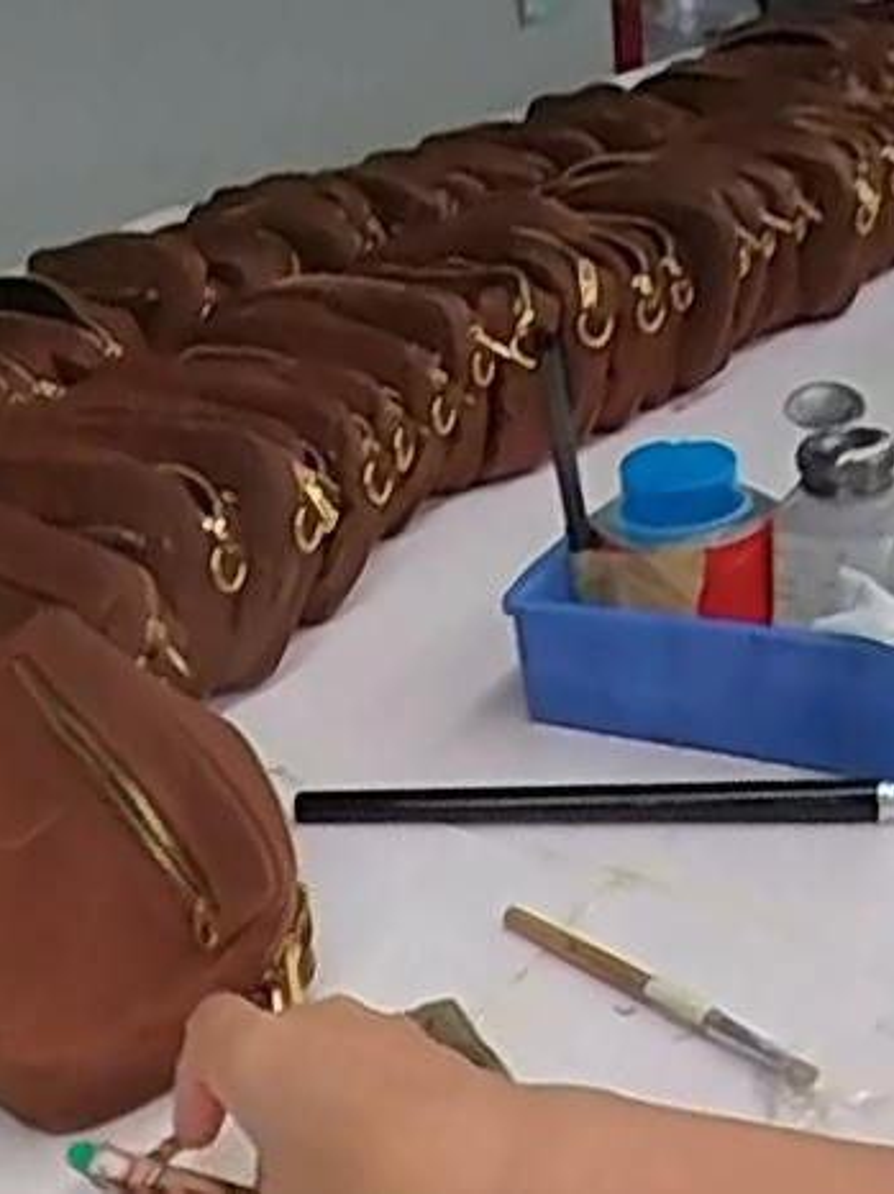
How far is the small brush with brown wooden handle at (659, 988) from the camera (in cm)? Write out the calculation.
Opposite edges: (504, 910), (816, 1081)
True span ≈ 11.8 cm
Span in pixels = √((816 - 504)² + (1081 - 910)²) = 356 px
Focal length ≈ 1590 px
Depth = focal length · true span / span in pixels = 1590 · 11.8 / 356 = 52.7 cm
